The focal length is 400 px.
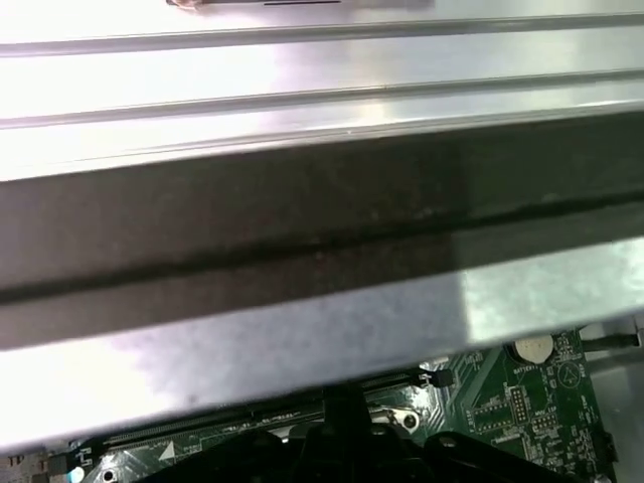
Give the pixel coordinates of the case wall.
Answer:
(322,211)

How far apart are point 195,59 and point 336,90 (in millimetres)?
76

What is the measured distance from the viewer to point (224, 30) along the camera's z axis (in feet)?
0.688

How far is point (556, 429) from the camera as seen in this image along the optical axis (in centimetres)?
18.8

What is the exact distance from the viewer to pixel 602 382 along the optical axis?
0.212 meters

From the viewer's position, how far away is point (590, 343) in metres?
0.214

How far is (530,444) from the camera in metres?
0.185

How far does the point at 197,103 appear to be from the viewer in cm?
20.6

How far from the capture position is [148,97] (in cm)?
20.2

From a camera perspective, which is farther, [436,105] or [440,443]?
[436,105]

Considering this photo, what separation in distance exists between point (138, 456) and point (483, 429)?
0.150 m

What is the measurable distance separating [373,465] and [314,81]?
0.623 ft

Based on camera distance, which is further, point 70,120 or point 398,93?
point 398,93

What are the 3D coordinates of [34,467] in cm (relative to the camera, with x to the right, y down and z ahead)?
(-11.0, 8.6, 15.3)

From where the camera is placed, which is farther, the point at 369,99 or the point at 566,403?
the point at 369,99

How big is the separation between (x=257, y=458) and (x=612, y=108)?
0.928ft

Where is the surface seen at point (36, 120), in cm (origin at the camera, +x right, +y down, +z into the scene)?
(-13.7, -6.1, 19.1)

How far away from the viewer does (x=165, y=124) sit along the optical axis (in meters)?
0.203
